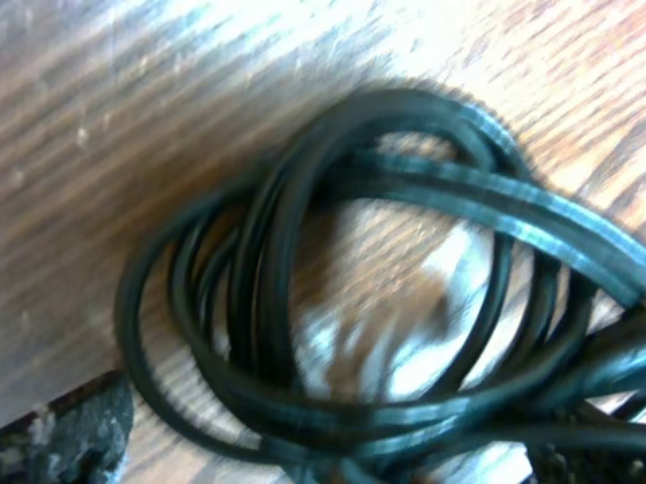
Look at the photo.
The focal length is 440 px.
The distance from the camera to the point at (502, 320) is 11 centimetres.
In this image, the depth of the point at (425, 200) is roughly 8 centimetres.
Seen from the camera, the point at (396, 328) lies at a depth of 11 centimetres.
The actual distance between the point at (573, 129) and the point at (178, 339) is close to 10 centimetres.
